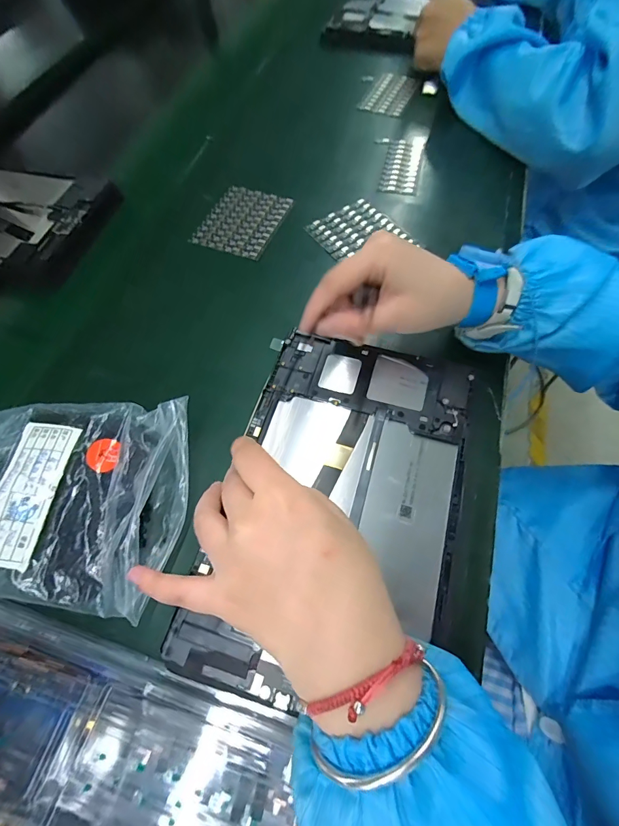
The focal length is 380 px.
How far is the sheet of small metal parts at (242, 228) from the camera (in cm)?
40.7
